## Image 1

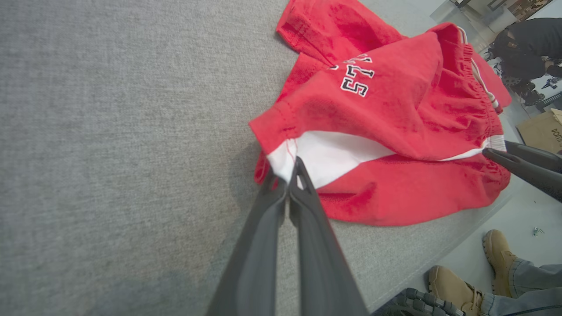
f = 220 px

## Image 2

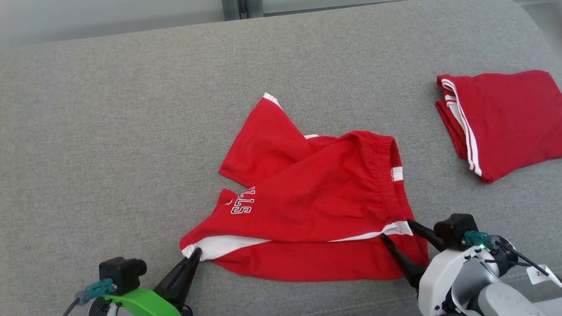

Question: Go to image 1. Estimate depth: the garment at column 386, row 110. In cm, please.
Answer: ~16.4 centimetres.

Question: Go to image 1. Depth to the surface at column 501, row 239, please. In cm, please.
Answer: ~80.4 centimetres.

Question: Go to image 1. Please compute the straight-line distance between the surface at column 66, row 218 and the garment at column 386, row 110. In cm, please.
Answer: ~19.6 centimetres.

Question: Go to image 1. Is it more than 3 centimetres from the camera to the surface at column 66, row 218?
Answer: Yes.

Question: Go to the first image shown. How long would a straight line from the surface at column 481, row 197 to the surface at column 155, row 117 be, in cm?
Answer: ~32.0 centimetres.

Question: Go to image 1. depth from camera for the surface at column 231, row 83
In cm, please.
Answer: ~13.7 centimetres.

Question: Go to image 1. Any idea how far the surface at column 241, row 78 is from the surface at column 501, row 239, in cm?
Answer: ~119.1 centimetres.

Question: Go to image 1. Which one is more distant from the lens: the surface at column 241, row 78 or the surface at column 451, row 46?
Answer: The surface at column 451, row 46.

